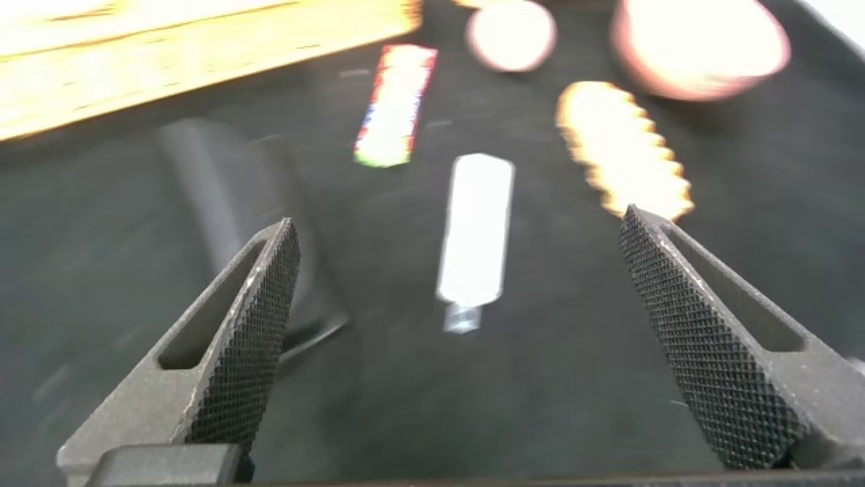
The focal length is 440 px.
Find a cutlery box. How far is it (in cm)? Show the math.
Position in the image: (476, 226)
Edge pixels: (444, 240), (507, 247)
Span in pixels = sqrt((507 - 444)^2 + (247 - 240)^2) = 63 px
True span: about 5.1 cm
Distance = focal length * true span / span in pixels = 440 * 5.1 / 63 = 35.6 cm
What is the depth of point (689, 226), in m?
0.397
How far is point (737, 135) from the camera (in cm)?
47.0
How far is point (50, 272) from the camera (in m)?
0.266
